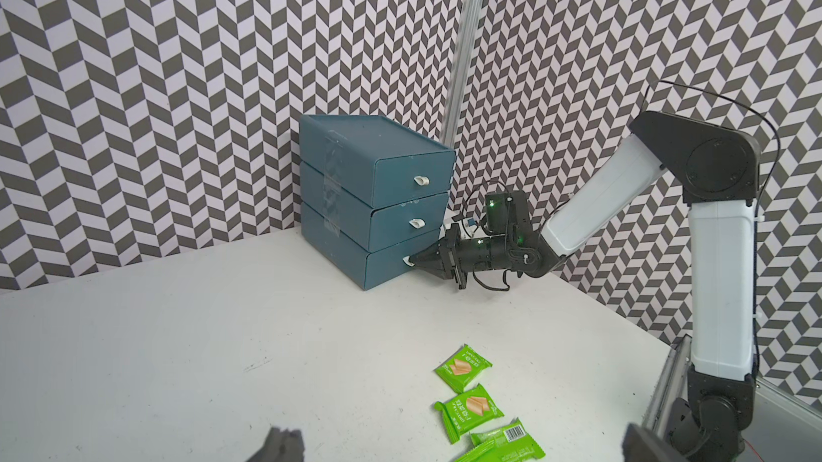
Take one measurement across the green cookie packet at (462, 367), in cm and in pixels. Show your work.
Actual size ≈ 6.4 cm
Edges: (446, 382), (478, 354)
Apparent size = sqrt((478 - 446)^2 + (382 - 354)^2) = 43 px
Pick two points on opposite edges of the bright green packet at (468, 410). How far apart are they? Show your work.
Actual size ≈ 7.2 cm
Edges: (444, 423), (491, 399)
Apparent size = sqrt((491 - 444)^2 + (423 - 399)^2) = 53 px
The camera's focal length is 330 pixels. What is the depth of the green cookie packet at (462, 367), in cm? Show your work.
Distance = focal length * actual size / apparent size = 330 * 6.4 / 43 = 49.1 cm
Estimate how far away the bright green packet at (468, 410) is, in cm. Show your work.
Distance = focal length * actual size / apparent size = 330 * 7.2 / 53 = 44.8 cm
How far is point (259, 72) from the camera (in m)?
0.55
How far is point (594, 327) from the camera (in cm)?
65.6
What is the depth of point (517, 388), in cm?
49.5
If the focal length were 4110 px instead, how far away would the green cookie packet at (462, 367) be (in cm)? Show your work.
Distance = focal length * actual size / apparent size = 4110 * 6.4 / 43 = 611.7 cm
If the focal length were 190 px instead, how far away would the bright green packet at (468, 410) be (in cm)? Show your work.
Distance = focal length * actual size / apparent size = 190 * 7.2 / 53 = 25.8 cm
